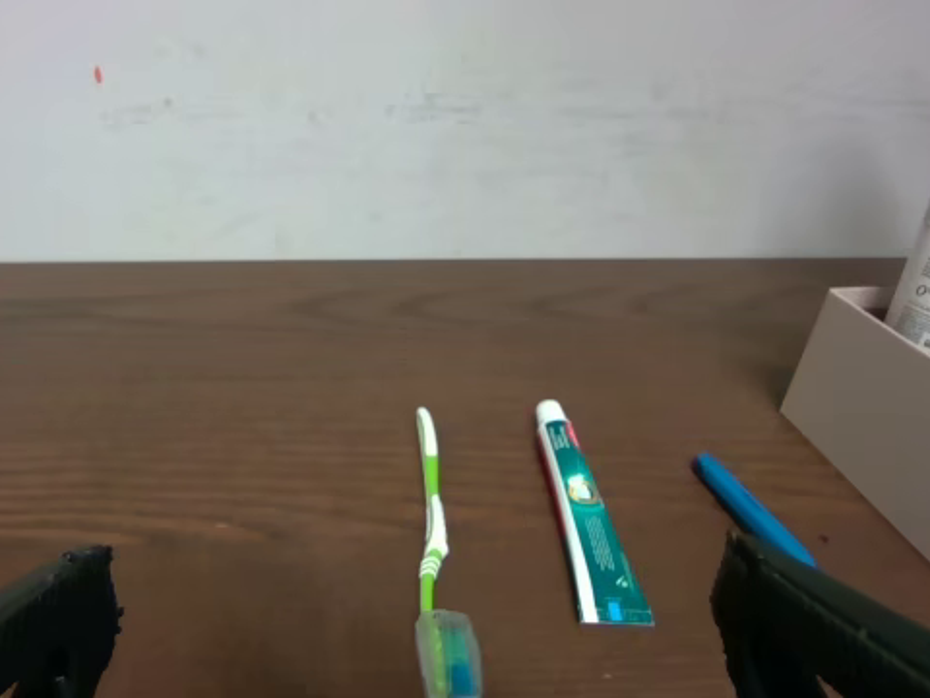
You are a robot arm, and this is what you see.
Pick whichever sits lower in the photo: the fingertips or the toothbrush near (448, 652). the toothbrush near (448, 652)
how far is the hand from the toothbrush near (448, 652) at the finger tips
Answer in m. 0.180
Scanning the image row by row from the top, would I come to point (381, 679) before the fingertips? no
